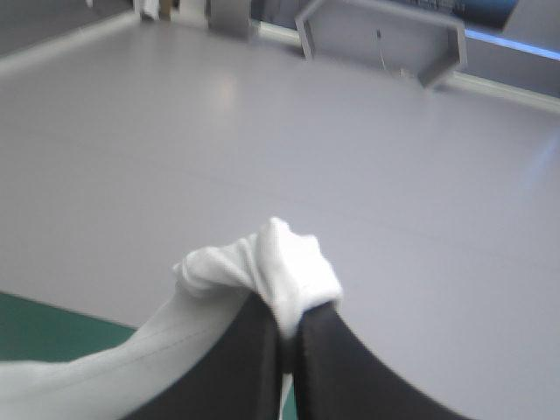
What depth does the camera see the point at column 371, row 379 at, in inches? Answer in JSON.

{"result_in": 2.8}

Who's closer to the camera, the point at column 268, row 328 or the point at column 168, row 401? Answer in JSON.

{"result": "point at column 168, row 401"}

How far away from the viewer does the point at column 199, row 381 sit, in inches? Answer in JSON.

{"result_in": 2.7}

